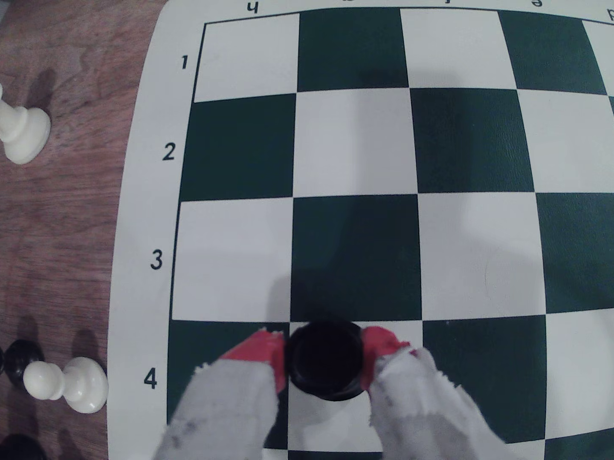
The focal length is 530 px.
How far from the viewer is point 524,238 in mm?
143

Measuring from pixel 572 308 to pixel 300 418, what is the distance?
0.084 meters

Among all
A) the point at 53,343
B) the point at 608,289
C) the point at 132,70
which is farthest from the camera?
the point at 132,70

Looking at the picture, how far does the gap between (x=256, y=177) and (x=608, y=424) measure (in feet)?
0.442

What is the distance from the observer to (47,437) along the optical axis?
147mm

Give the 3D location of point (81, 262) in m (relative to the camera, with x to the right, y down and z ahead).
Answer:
(-0.077, 0.011, 0.165)

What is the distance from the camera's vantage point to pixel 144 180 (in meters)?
0.168

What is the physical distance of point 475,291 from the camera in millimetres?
141

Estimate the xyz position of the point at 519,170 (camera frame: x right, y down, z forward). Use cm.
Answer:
(6.5, -1.9, 14.9)

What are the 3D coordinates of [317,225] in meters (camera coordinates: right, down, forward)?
(0.003, -0.001, 0.154)

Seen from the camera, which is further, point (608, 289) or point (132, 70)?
point (132, 70)

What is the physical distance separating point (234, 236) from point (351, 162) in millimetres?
41

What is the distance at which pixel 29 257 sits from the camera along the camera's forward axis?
0.169 m

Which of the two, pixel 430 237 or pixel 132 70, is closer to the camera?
pixel 430 237

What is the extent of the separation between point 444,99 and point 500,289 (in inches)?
2.48

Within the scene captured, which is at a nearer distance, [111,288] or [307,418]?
[307,418]

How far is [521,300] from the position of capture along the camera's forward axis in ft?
0.452

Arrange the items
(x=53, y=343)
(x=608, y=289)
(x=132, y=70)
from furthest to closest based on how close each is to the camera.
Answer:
1. (x=132, y=70)
2. (x=53, y=343)
3. (x=608, y=289)

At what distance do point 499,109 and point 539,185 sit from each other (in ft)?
0.093

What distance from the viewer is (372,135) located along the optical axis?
160 millimetres

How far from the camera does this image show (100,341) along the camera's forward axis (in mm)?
155

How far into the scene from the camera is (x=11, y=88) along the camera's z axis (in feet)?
0.655

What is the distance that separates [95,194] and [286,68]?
0.080 metres
